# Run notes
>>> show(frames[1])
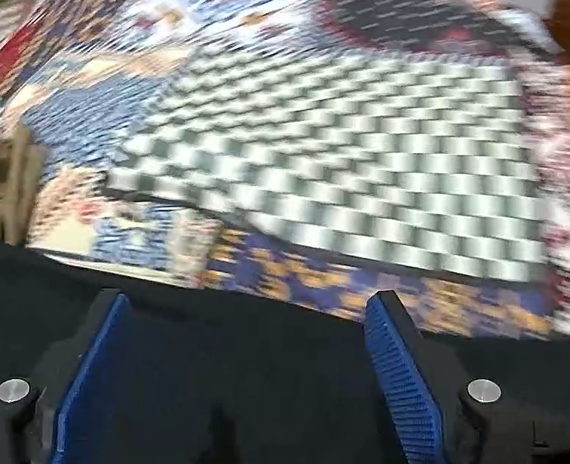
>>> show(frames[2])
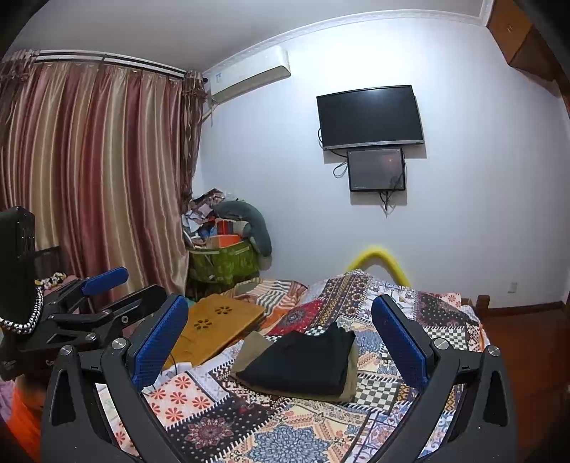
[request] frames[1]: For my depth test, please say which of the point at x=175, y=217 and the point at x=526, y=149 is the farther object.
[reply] the point at x=526, y=149
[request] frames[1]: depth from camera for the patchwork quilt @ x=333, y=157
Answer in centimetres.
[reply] approx. 30.9 cm
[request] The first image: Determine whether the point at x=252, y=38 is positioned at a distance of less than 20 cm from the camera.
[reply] no
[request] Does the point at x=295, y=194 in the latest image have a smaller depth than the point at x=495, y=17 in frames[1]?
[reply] no
